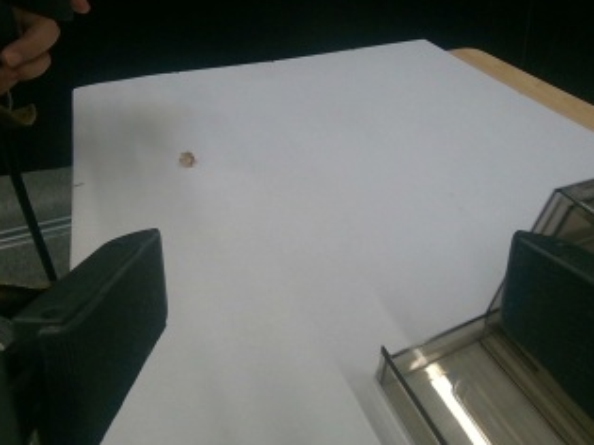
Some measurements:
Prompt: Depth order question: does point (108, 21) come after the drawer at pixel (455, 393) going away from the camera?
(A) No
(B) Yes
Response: (B)

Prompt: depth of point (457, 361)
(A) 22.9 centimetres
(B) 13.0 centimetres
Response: (A)

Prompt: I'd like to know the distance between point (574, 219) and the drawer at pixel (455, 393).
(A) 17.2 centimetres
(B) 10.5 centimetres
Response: (B)

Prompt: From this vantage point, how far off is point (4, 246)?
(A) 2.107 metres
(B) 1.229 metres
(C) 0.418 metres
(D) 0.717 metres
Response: (B)

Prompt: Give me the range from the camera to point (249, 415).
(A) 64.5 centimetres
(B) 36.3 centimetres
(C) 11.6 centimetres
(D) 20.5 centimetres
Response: (D)

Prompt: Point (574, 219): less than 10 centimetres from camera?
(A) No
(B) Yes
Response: (A)

